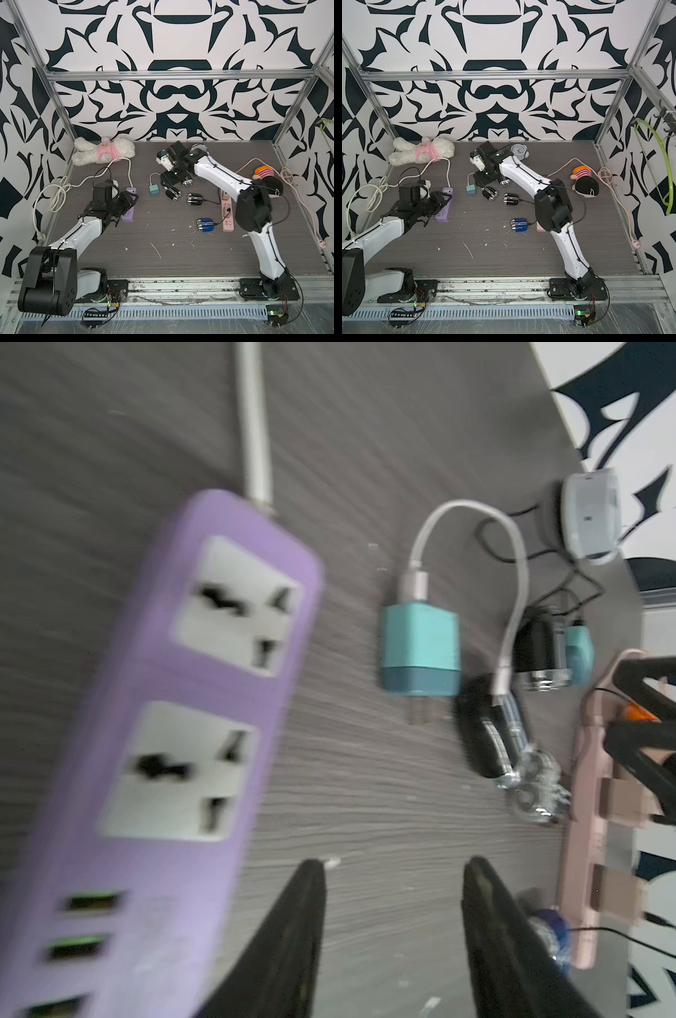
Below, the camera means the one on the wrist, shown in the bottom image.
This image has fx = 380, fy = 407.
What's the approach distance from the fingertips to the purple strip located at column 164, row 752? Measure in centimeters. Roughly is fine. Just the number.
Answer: 2
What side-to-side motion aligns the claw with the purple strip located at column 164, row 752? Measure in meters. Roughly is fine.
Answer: left 0.06
